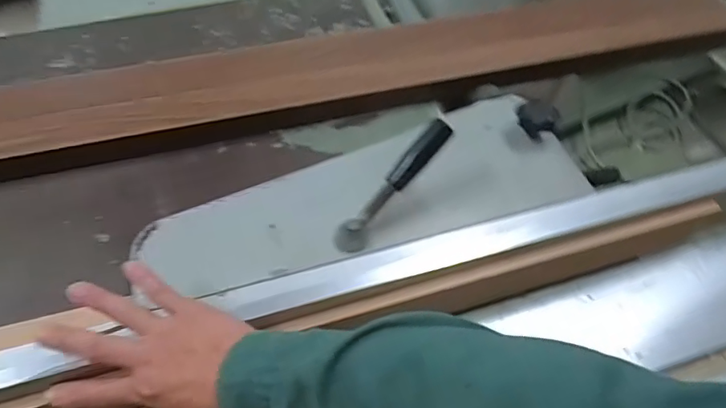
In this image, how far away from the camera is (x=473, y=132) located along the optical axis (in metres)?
0.591

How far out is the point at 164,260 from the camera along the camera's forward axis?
0.486 m

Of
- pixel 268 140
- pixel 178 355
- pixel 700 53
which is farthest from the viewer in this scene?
pixel 700 53

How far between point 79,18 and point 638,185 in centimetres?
79.2

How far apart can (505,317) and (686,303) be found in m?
0.203

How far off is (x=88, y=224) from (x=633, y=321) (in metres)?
0.598

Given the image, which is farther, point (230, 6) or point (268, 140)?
point (230, 6)

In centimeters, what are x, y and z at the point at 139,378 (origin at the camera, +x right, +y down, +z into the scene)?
(-16.4, 12.8, 37.8)

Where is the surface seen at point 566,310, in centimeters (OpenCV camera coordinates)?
(21.3, 11.1, 54.4)

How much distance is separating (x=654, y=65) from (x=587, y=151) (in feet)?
1.304

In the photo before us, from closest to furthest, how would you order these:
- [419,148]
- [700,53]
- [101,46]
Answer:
[419,148] < [101,46] < [700,53]

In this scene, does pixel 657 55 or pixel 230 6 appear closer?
pixel 230 6

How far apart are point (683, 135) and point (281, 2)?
1.652 metres

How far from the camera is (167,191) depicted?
0.608m

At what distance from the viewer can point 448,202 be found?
0.556 m

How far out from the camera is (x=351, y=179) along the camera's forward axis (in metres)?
0.559

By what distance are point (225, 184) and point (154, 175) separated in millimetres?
88

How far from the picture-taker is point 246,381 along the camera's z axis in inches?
13.28

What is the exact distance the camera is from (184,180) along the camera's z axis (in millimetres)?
618

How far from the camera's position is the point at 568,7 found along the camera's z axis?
1.312m

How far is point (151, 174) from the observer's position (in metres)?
0.623

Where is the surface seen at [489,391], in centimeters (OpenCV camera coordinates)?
(5.9, 8.7, 24.1)

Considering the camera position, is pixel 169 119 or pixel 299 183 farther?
pixel 169 119
